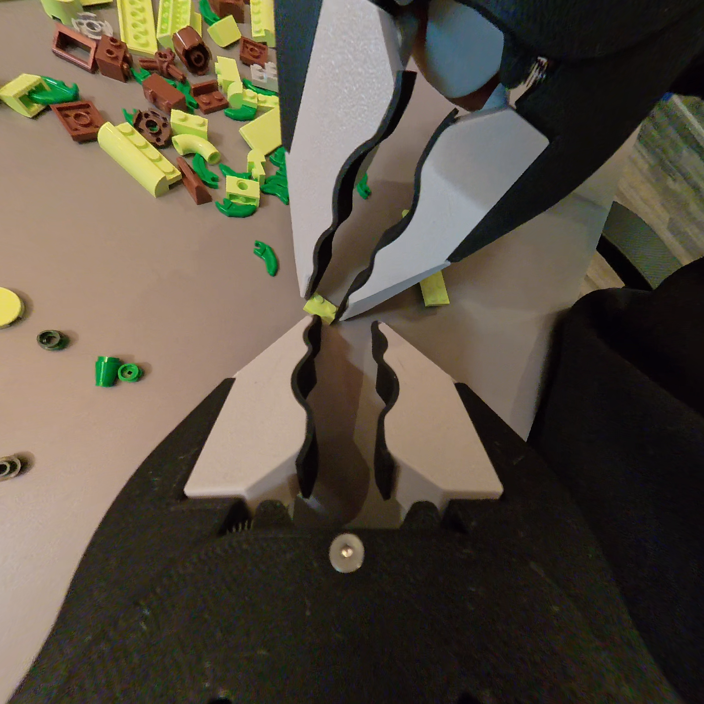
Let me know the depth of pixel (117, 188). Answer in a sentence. Pixel (117, 188) is at a depth of 5.3 in.
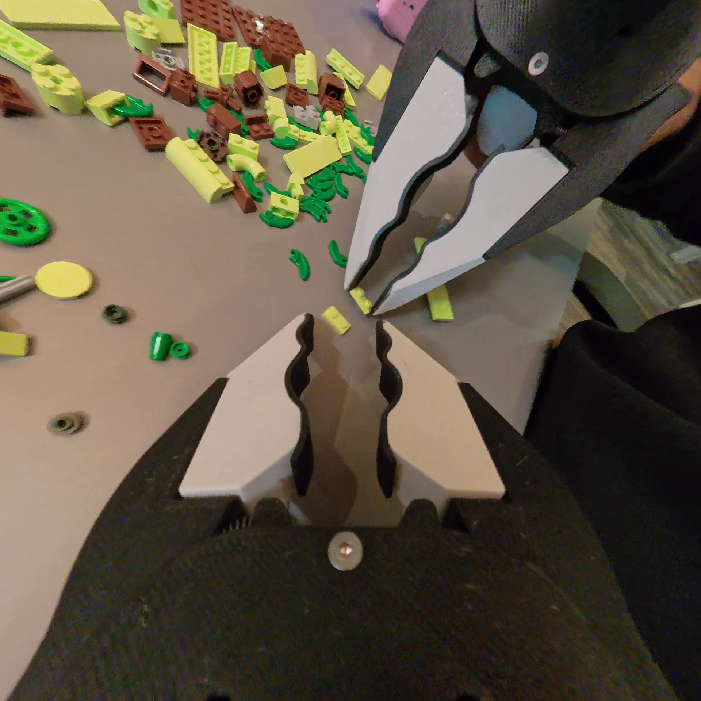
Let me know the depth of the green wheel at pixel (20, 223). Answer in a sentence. The green wheel at pixel (20, 223) is at a depth of 4.5 in.
